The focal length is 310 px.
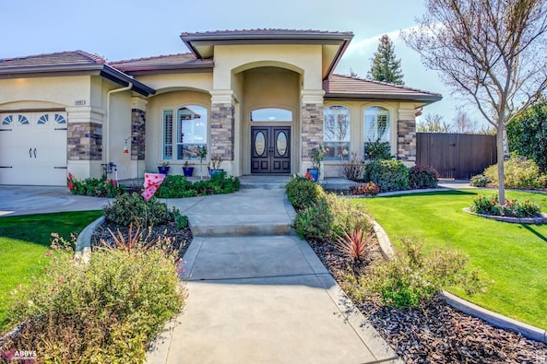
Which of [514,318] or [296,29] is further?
[296,29]

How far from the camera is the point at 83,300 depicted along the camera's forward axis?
8.08 feet

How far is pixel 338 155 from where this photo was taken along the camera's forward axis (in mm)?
12772

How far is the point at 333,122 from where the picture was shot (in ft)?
42.1

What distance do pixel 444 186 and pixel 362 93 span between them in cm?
462

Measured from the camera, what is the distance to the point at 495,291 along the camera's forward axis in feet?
10.6

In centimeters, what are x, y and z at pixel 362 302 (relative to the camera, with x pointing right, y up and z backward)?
(89, -121, -312)

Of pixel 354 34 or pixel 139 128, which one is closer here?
pixel 354 34

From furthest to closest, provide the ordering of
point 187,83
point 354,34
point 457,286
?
1. point 187,83
2. point 354,34
3. point 457,286

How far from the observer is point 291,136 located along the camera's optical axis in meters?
13.4

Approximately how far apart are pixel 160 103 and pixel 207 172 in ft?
11.4

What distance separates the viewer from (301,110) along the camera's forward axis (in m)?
10.8

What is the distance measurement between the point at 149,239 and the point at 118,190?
4287 mm

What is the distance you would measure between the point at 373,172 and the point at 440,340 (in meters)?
8.68

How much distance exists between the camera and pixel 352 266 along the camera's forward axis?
4.05m

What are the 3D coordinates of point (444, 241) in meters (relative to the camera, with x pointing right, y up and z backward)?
(2.61, -0.91, -4.73)

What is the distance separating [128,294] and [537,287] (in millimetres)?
4084

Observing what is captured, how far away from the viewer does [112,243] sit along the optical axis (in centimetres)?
476

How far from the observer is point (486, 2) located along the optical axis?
223 inches

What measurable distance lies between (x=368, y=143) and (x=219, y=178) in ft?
21.5

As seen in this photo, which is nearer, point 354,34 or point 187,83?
point 354,34

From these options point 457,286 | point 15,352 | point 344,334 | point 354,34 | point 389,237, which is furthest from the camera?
point 354,34

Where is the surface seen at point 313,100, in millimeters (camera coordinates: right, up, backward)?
(1335, 2735, -10442)
